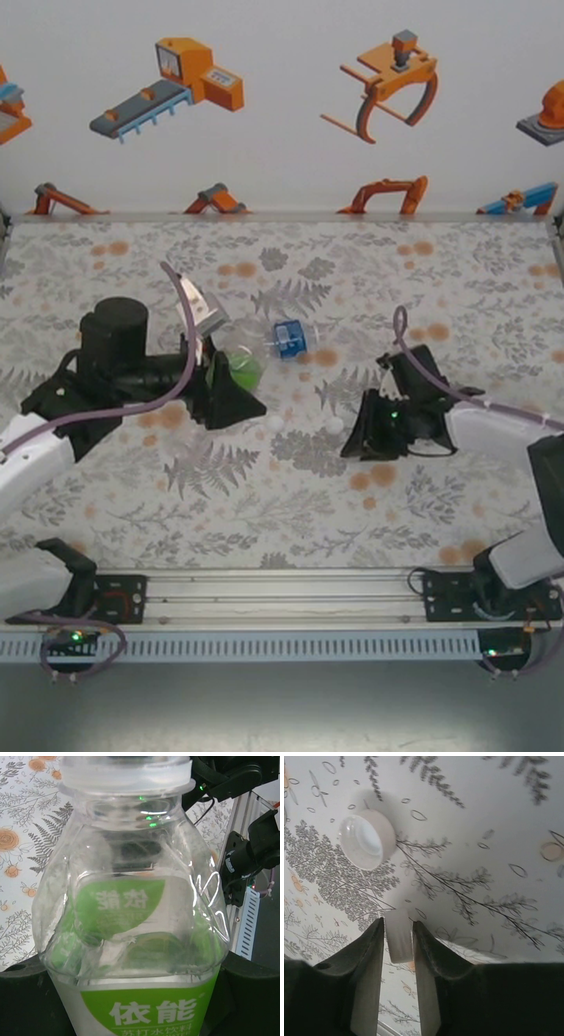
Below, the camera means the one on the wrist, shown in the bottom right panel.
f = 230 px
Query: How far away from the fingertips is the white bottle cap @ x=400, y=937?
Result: 1.1 cm from the fingertips.
